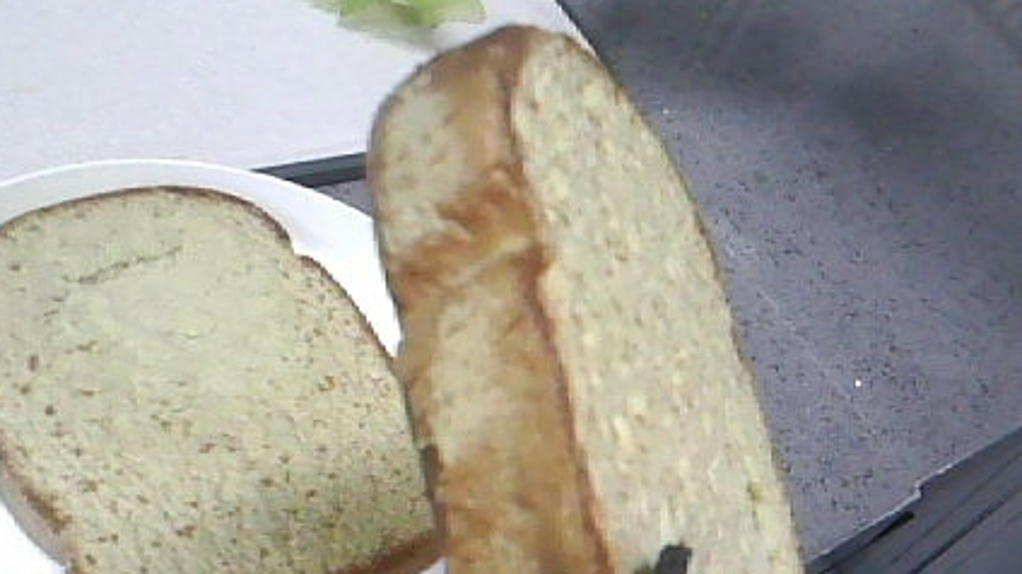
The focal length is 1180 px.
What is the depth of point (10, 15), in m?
0.39
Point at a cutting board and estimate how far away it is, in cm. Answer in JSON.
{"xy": [34, 32], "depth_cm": 39.4}
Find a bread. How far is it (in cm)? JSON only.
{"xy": [179, 401], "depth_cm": 31.2}
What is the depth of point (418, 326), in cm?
13.1
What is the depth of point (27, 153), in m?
0.36
